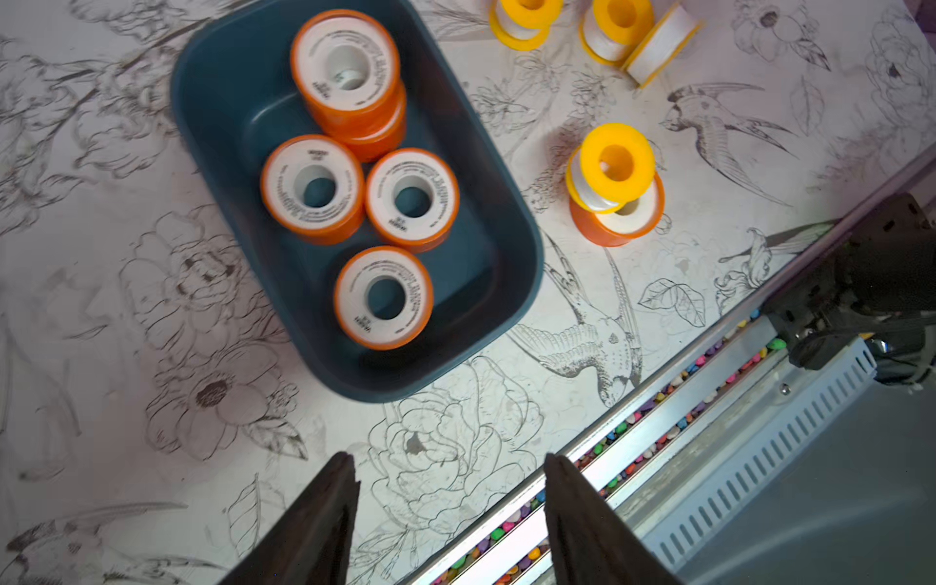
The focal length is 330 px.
A curtain is raised over the photo from its bottom edge. Which of the yellow spool at x=612, y=167 or the orange spool at x=342, y=55 gets covered first? Return JSON.
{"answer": "the yellow spool"}
With a dark bar growing down from the image's top, would the yellow spool at x=612, y=167 stay uncovered longer than the orange spool at x=342, y=55? Return JSON.
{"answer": "yes"}
In image pixels, stepping by dx = x of the orange spool at x=342, y=55 minus x of the yellow spool at x=612, y=167 moves you which way, right or left? Return JSON.
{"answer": "left"}
Tap the yellow spool at x=612, y=167 on its right side, camera view. Does the yellow spool at x=612, y=167 end up closer or farther, relative to the orange spool at x=342, y=55? Return JSON.
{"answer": "closer"}
